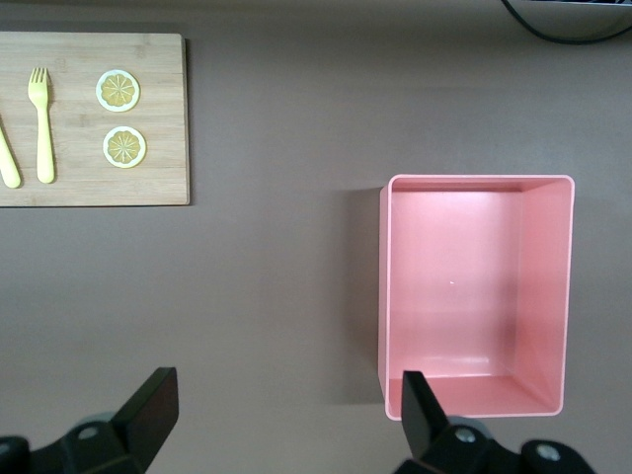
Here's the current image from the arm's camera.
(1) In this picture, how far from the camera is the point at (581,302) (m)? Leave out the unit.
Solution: 0.607
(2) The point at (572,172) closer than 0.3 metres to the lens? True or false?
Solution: false
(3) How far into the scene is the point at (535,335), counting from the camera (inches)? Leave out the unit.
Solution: 22.3
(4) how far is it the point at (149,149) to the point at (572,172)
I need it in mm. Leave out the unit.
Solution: 643
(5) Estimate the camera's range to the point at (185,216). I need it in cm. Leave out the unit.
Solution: 57.2
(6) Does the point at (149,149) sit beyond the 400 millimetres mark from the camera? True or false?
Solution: true
